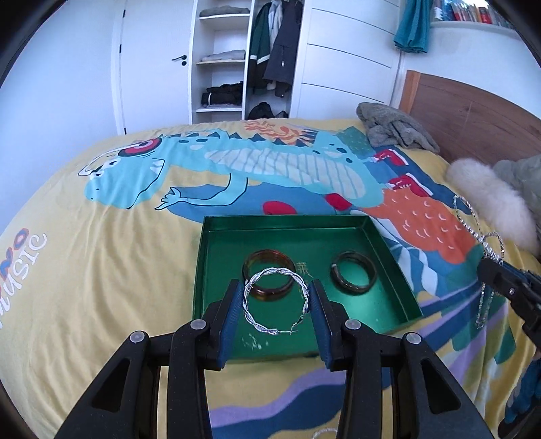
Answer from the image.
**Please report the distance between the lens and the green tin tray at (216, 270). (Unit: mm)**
289 mm.

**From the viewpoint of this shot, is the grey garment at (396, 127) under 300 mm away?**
no

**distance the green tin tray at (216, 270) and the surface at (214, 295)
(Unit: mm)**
Estimated: 42 mm.

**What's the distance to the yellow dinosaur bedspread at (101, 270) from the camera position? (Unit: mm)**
Estimated at 248 mm.

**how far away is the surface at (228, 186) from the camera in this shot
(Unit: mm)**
445 mm.

